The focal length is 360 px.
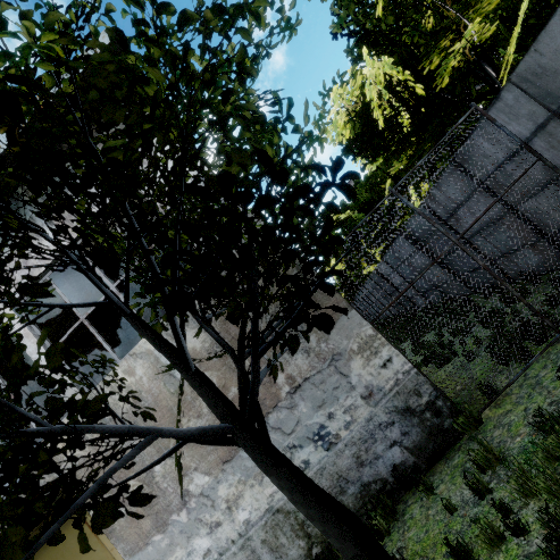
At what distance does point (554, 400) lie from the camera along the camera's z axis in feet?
16.6

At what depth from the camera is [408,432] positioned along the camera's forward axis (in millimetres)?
6284

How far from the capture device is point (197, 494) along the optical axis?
6.58 meters

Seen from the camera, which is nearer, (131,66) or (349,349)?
(131,66)

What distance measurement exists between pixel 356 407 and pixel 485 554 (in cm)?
289

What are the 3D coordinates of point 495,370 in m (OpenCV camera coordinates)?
(4.34, 1.86, 7.29)

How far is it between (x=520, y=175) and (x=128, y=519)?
9.80 metres

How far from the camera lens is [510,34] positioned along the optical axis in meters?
8.94

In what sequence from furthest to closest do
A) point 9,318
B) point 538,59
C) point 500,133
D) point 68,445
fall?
point 500,133
point 538,59
point 9,318
point 68,445

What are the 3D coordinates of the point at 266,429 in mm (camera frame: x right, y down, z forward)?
(-148, 1588, 3739)

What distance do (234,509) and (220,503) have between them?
27 centimetres

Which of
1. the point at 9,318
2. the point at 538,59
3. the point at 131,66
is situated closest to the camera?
the point at 131,66

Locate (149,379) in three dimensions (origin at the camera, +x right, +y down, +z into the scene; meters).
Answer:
(-2.58, 1.99, 7.03)

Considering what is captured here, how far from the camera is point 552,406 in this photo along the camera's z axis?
5.00 m

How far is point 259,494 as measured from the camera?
21.1ft

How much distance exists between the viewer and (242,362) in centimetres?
409

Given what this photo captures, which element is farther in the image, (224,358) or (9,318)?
(224,358)

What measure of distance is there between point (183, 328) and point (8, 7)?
2.70 m

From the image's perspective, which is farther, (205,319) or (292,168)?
(205,319)

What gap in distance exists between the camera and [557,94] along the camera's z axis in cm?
571

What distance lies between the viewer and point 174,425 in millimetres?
6831

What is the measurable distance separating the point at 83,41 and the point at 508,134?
7.12 m

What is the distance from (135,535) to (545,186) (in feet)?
34.4
